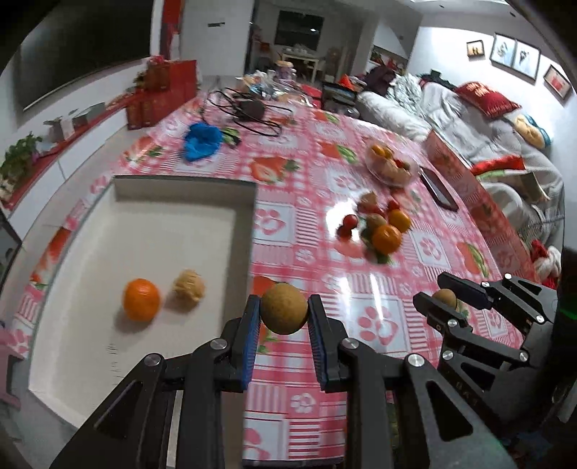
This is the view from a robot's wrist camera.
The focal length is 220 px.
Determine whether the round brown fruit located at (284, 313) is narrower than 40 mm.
yes
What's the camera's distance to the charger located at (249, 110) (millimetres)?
roughly 448 mm
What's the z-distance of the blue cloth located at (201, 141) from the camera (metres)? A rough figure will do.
roughly 0.36 m
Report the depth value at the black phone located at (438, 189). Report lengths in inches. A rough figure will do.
roughly 16 in
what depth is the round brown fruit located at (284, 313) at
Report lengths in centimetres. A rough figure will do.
roughly 10 cm
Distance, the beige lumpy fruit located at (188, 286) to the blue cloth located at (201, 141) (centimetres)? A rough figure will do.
roughly 31 cm
